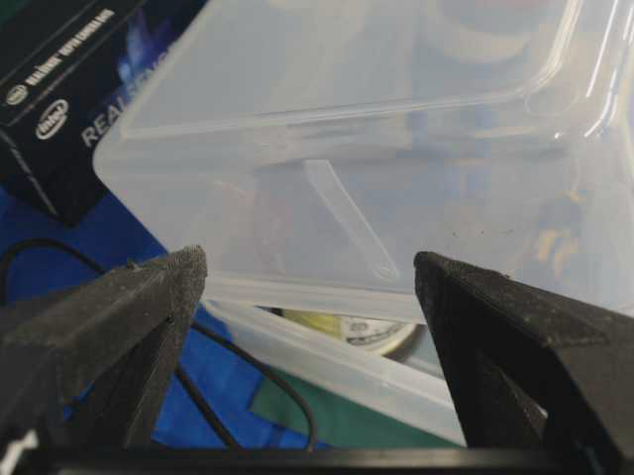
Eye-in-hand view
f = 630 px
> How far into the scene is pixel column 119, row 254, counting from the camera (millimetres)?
348 millimeters.
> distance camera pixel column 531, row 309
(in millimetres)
108 millimeters.
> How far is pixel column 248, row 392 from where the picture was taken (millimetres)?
309 millimeters.
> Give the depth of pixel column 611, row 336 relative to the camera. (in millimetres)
94 millimeters.
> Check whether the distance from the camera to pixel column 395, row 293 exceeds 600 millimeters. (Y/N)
N.
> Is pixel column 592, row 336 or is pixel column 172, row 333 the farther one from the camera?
Pixel column 172, row 333.
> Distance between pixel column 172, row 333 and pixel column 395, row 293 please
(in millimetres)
133 millimeters.
